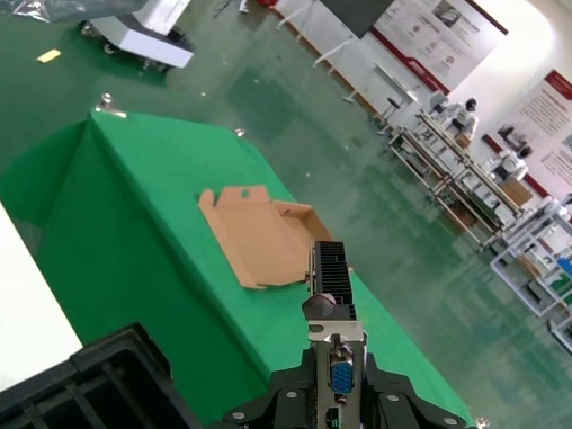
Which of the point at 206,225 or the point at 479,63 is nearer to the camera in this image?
the point at 206,225

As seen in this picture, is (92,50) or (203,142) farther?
(92,50)

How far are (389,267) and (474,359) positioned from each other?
106.6cm

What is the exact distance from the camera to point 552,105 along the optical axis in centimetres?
708.3

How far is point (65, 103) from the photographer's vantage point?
7.477 feet

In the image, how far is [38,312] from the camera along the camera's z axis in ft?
1.944

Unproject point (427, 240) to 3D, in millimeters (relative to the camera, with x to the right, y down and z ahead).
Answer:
(1744, 320, 5357)

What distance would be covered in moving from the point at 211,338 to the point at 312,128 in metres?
4.617

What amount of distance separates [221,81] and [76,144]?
3375mm

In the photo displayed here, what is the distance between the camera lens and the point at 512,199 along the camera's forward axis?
6366 mm

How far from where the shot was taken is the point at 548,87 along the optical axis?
278.34 inches

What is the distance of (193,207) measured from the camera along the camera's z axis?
40.48 inches

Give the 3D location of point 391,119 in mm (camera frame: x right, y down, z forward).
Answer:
(1905, -1711, 7840)

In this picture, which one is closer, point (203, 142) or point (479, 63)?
point (203, 142)

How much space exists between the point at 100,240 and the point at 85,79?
75.28 inches

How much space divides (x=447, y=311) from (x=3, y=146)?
3.685 m

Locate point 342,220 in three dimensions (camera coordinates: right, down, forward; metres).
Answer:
(0.508, 0.049, 3.909)

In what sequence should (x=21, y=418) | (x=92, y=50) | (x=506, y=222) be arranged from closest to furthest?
(x=21, y=418) < (x=92, y=50) < (x=506, y=222)

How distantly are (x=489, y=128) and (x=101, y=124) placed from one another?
7733mm

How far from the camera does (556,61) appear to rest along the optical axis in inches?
278.63

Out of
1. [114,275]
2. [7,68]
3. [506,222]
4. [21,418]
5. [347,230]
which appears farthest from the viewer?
[506,222]

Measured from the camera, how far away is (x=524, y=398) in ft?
12.544

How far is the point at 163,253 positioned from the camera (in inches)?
36.91
